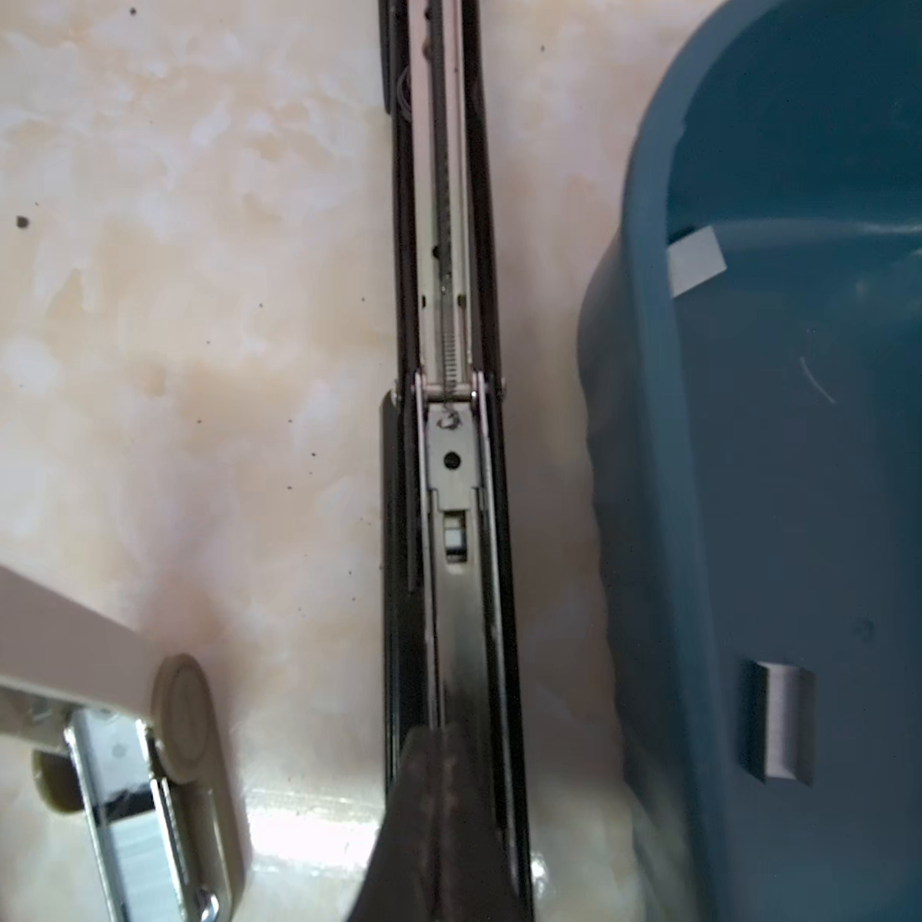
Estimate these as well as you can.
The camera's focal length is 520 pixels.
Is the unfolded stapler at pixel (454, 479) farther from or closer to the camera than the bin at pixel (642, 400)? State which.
farther
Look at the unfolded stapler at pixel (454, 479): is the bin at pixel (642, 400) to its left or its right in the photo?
right
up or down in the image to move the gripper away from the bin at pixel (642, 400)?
down
